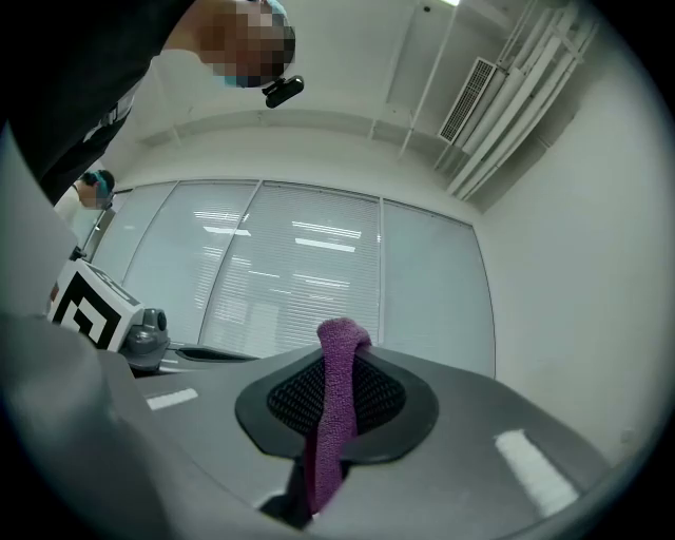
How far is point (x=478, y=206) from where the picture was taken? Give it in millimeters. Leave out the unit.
1566
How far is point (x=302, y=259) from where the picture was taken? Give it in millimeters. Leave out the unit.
1039
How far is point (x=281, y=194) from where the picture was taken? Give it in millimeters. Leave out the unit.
1242
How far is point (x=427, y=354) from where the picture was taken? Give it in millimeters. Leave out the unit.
899
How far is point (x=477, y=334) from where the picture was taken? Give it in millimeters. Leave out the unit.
991
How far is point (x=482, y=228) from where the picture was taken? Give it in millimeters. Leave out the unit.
1432
